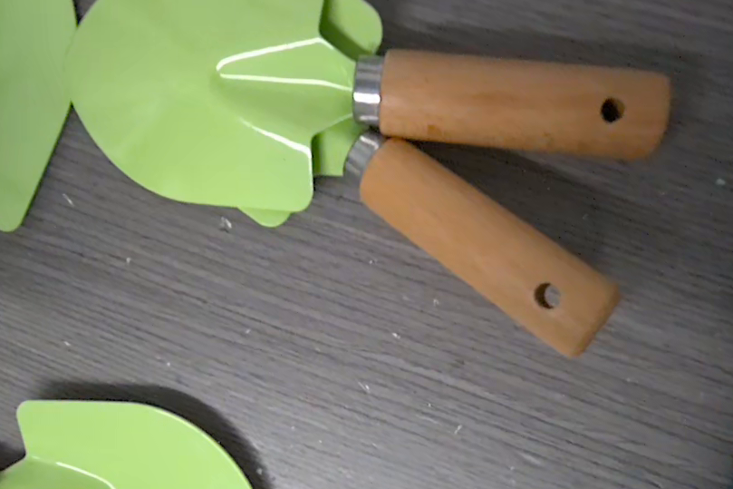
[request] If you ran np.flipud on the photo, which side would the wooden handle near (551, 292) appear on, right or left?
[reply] Right
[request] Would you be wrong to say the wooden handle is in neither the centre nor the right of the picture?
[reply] Yes
